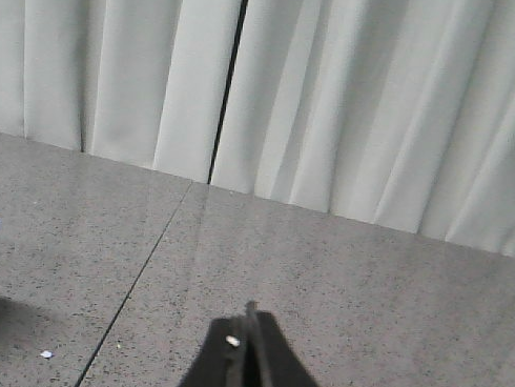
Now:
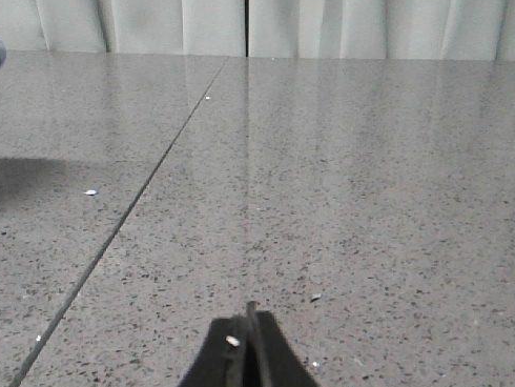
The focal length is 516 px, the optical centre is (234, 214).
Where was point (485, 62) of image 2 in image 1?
[408, 234]
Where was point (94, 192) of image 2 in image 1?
[49, 355]
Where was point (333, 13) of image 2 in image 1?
[290, 165]
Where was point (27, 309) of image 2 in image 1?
out of view
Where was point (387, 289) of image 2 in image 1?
out of view
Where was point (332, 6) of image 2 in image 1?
[290, 160]
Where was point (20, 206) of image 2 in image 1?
out of view
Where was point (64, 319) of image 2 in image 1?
out of view
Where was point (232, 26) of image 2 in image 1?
[201, 156]
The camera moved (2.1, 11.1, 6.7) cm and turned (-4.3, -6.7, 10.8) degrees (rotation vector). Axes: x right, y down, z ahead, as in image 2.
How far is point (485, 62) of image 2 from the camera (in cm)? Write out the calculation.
Same point in image 1: (408, 234)
Lens distortion: small
Without the rotation = (408, 234) rotated by (4.3, 6.7, -10.8) degrees = (475, 155)
Shift in y = 155 - 62 = 93 px
Pixels from centre = 155 - 214 = -59 px
Depth = (focal length * move down - pixels from centre * move ahead) / shift = (516 * 11.1 - (-59) * 6.7) / 93 = (5727.6 - (-395.3)) / 93 = 6122.9 / 93 = 65.8 cm
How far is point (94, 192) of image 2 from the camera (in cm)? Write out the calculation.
Same point in image 1: (49, 355)
Lens distortion: small
Without the rotation = (49, 355) rotated by (4.3, 6.7, -10.8) degrees = (141, 336)
Shift in y = 336 - 192 = 144 px
Pixels from centre = 336 - 214 = 122 px
Depth = (focal length * move down - pixels from centre * move ahead) / shift = (516 * 11.1 - 122 * 6.7) / 144 = (5727.6 - 817.4) / 144 = 4910.2 / 144 = 34.1 cm
